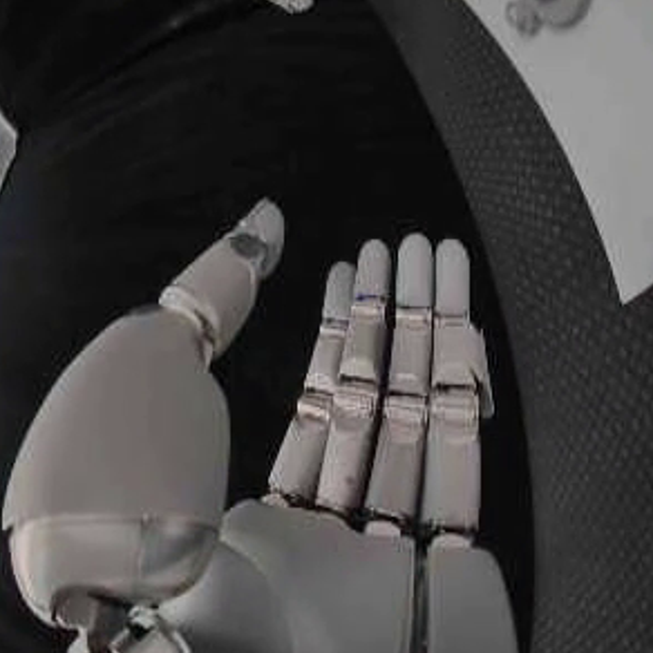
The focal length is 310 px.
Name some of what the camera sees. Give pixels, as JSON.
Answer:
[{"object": "table", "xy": [607, 441]}]

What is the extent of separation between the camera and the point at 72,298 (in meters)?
0.729

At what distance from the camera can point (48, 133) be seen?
0.996 m

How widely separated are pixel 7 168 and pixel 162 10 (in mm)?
1113

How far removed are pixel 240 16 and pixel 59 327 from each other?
4.076ft

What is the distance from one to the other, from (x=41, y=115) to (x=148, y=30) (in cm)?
78.2

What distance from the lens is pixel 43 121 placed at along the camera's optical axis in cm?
103.3

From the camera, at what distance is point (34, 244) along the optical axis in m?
0.800

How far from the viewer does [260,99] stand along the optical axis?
891mm

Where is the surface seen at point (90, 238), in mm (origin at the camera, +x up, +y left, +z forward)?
(247, 772, 788)

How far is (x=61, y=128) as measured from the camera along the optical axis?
985mm

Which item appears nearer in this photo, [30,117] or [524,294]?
[524,294]

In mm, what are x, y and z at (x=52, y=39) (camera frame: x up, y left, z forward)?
(1067, 1130, 734)

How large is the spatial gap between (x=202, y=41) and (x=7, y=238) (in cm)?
114.7

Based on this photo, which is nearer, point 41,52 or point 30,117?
point 41,52

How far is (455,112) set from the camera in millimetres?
302

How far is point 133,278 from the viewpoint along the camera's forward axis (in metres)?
0.731

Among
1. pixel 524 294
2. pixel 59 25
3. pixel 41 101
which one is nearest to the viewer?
pixel 524 294
